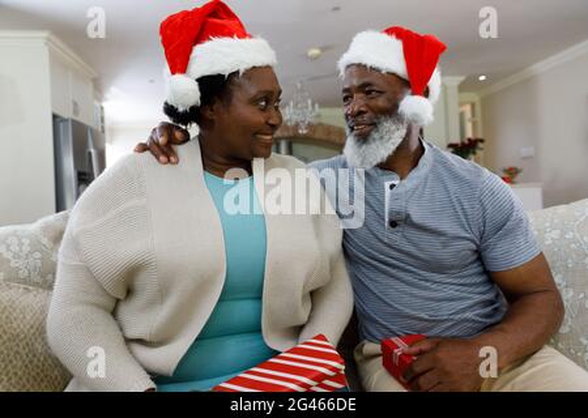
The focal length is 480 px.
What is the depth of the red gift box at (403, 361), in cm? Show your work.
Edge pixels: (407, 335), (407, 388)
Physical size: about 11.5 cm
Size in the image = 388 - 335 = 53 px
Depth = focal length * physical size / size in the image = 480 * 11.5 / 53 = 104.2 cm
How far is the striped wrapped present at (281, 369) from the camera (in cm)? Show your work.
Edge pixels: (216, 385), (347, 385)
Physical size: about 22.4 cm
Size in the image = 347 - 216 = 131 px
Depth = focal length * physical size / size in the image = 480 * 22.4 / 131 = 82.1 cm
